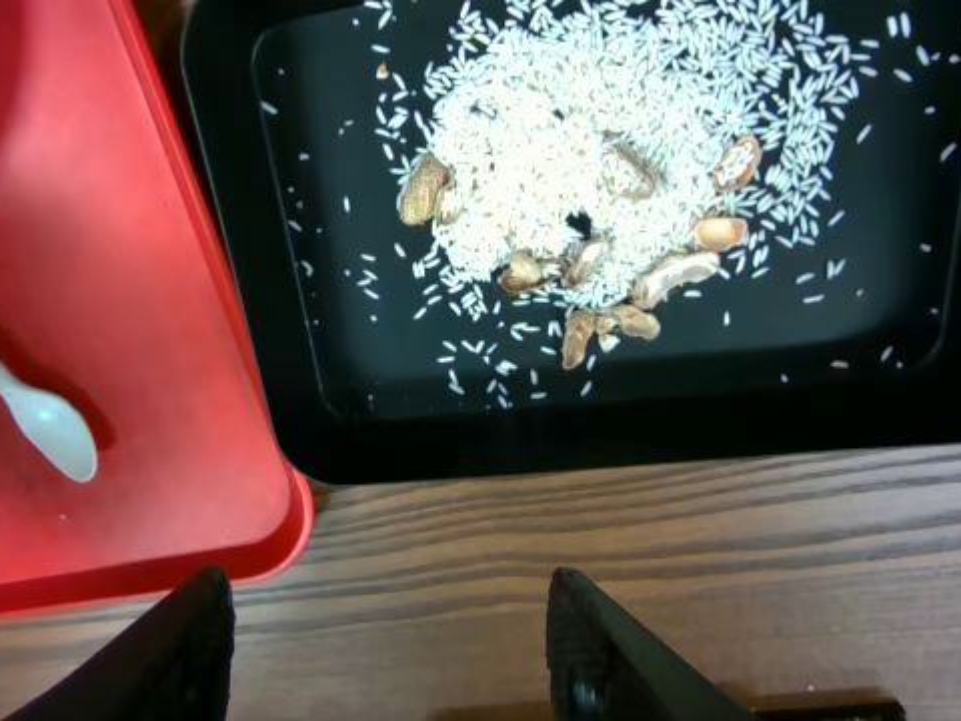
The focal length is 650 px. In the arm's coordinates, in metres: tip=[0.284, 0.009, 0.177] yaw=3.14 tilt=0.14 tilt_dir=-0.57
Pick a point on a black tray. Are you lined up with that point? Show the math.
Black tray: pixel (689, 401)
Spot straight below the gripper: (444, 292)
Offset right in the image: about 0.101 m
Offset up in the image: about -0.043 m
Image right, in the arm's axes = (cos(yaw), sin(yaw)) = (cos(3.14), sin(3.14)) = (-1.000, 0.002)
Image up, in the arm's axes = (-sin(yaw), cos(yaw)) = (-0.002, -1.000)
Move = offset right * image right + offset up * image up = 0.101 * (-1.000, 0.002) + (-0.043) * (-0.002, -1.000) = (-0.101, 0.043) m
New position = tip + move = (0.284, 0.009) + (-0.101, 0.043) = (0.183, 0.052) m
Length of the move = sqrt((-0.101)^2 + 0.043^2) = 0.110 m
Lined up (within 0.02 m)? 0.110 >= 0.02, so no
